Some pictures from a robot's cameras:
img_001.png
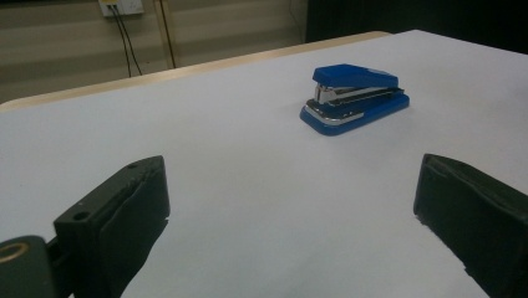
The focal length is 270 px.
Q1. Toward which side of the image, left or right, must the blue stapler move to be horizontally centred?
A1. left

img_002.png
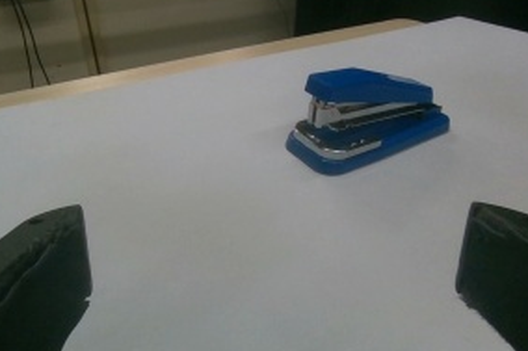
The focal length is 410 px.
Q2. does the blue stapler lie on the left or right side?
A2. right

